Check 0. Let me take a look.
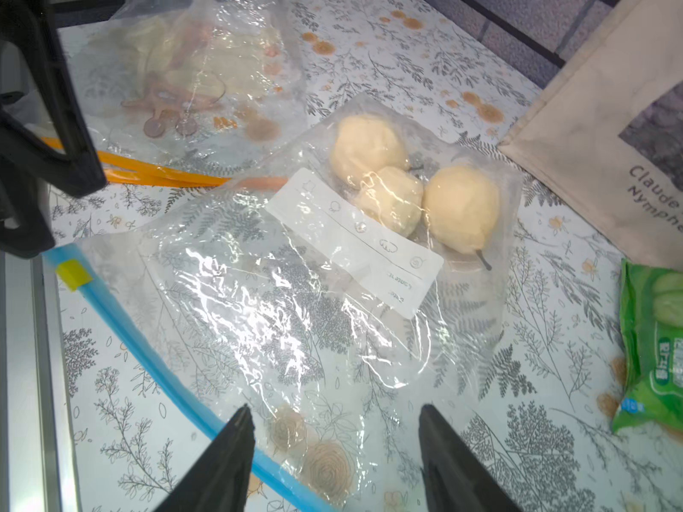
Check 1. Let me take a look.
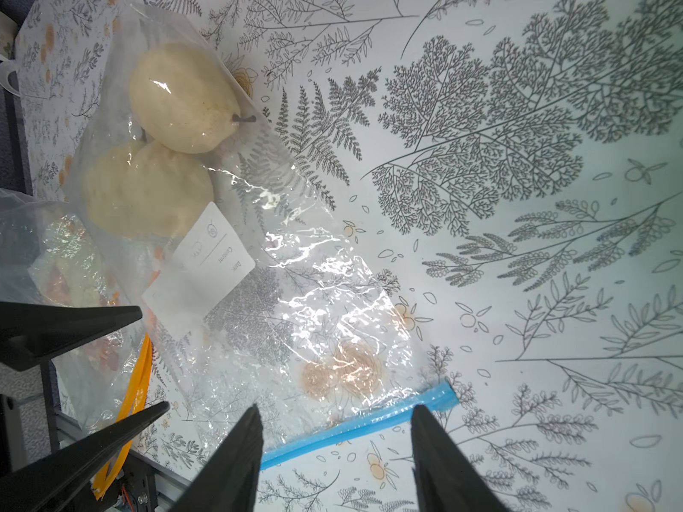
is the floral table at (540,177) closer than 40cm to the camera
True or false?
true
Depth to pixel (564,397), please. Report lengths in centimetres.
15.1
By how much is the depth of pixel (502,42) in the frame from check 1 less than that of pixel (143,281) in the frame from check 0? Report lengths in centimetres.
10.9
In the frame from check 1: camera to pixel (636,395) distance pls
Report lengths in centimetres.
13.8
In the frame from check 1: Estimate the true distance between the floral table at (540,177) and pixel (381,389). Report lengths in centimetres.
15.4
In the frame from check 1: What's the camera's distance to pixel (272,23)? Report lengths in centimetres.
23.0
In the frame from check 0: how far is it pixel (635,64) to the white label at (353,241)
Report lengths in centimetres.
31.3
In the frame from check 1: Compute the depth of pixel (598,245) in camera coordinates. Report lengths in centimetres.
14.1
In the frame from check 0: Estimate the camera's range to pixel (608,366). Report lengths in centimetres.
27.5
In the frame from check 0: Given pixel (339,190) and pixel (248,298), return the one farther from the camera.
pixel (339,190)
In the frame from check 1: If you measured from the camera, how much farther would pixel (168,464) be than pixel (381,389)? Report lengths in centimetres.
15.5
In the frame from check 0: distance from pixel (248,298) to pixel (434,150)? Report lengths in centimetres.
30.3
